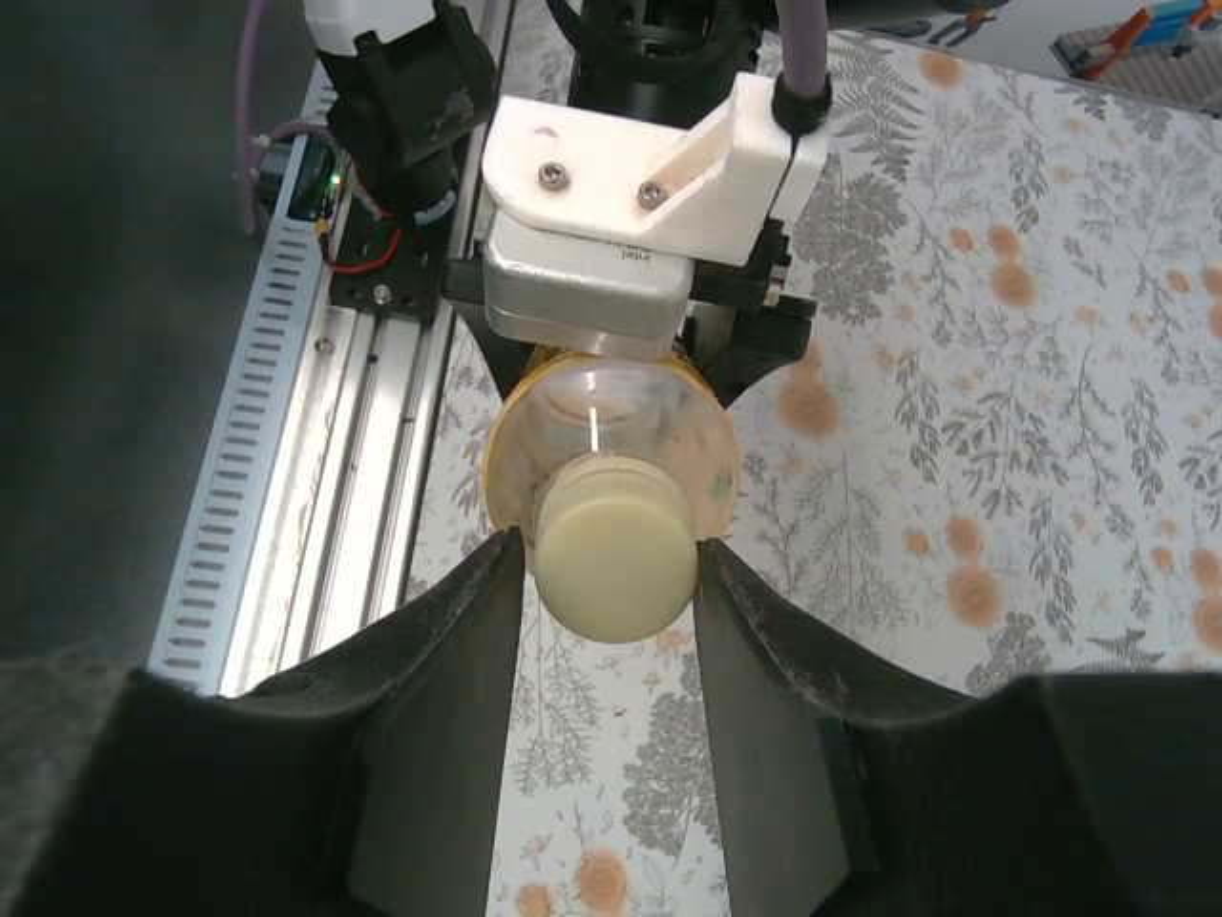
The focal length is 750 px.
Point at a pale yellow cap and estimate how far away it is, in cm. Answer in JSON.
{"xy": [617, 530], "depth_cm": 13.5}
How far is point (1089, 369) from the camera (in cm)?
59.4
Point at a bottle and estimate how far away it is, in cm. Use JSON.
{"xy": [613, 463], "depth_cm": 14.6}
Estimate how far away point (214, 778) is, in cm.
4.1
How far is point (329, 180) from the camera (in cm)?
52.7
